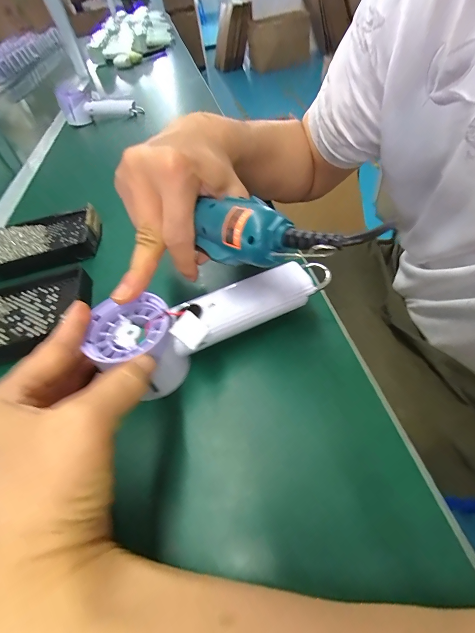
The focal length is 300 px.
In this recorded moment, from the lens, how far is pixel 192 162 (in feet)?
0.675

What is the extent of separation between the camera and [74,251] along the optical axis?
1.154 ft

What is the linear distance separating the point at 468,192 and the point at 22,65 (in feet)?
7.304

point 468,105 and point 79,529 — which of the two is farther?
point 468,105

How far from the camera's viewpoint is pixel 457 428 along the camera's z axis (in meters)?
0.319

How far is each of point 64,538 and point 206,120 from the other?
0.966 feet

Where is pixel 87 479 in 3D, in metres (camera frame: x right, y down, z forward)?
(-0.060, 0.065, 0.119)

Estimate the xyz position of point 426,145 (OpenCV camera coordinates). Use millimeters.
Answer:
(173, -157, 271)

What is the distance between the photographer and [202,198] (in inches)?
8.76

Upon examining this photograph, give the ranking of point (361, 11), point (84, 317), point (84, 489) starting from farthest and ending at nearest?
point (361, 11) > point (84, 317) > point (84, 489)

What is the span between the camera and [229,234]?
188mm

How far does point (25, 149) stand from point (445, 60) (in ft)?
9.019

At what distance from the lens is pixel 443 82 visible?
229 mm

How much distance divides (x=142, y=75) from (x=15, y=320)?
126.7 centimetres

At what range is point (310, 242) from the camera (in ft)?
0.533

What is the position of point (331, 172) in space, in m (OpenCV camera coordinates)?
(0.129, -0.197, 0.404)

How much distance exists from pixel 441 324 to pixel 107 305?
33.8cm

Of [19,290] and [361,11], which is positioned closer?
[361,11]

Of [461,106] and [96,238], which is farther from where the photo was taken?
[96,238]

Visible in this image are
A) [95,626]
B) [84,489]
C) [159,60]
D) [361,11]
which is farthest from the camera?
[159,60]

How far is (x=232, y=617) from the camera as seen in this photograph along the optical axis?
0.336ft

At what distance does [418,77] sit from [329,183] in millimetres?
176

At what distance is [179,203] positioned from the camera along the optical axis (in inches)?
8.14
